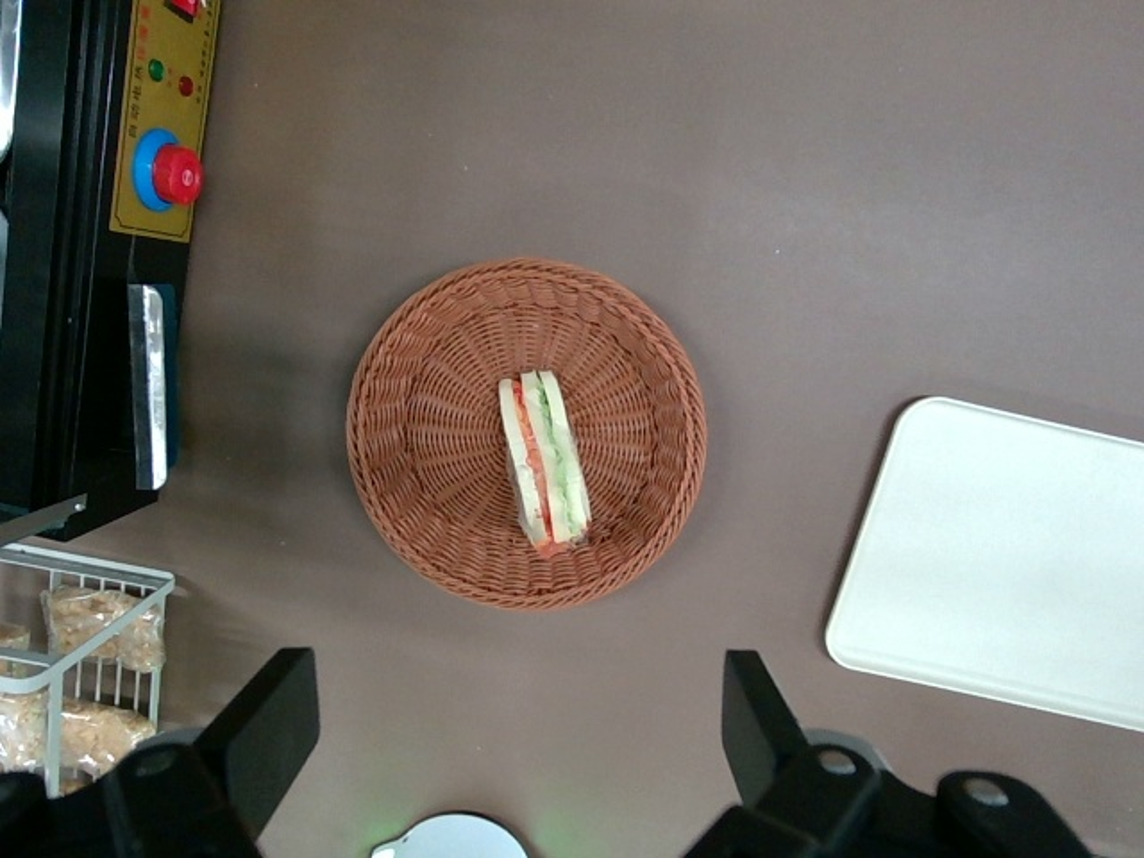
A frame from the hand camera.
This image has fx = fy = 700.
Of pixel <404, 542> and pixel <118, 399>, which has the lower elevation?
pixel <404, 542>
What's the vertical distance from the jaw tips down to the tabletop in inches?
18.0 inches
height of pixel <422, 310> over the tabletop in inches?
1.9 inches
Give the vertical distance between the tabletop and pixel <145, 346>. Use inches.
4.5 inches
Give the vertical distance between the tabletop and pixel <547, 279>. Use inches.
2.0 inches
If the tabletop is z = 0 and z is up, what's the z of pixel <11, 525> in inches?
7.7 inches
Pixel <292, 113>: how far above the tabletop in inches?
0.0 inches
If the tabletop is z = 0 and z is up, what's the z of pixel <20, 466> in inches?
6.8 inches
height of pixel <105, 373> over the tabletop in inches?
4.7 inches
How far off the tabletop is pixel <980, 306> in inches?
0.0 inches
